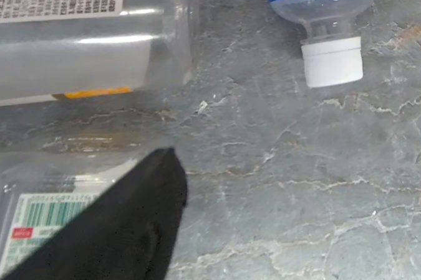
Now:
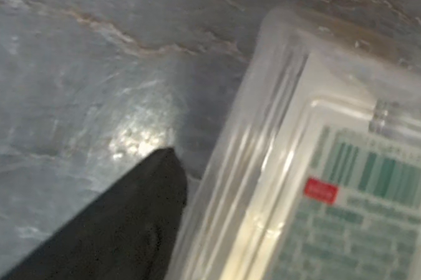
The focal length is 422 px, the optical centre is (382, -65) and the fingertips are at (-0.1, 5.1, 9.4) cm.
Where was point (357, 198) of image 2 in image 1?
[45, 230]
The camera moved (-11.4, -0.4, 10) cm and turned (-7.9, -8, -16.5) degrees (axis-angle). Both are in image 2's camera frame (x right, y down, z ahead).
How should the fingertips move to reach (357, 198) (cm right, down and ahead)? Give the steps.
Match in image 1: (45, 230)
Lens distortion: small
Corrected for the turn = (45, 230) rotated by (7.9, 8, 16.5) degrees = (99, 48)
Disparity in x = 99 - 357 = -258 px
Pixels from centre = 99 - 382 = -283 px
Depth = (focal length * move right - pixels from centre * move ahead) / disparity = (422 * (-11.4) - (-283) * 10) / (-258) = (-4810.8 - (-2830)) / (-258) = -1980.8 / (-258) = 7.7 cm
Right of the camera ≈ -0.5 cm
Down from the camera ≈ 4.5 cm
Offset = (right, down, depth) - fingertips = (-0.5, 4.5, 7.7) - (-0.1, 5.1, 9.4) = (-0.4, -0.6, -1.7) cm
Between the fingers? maybe
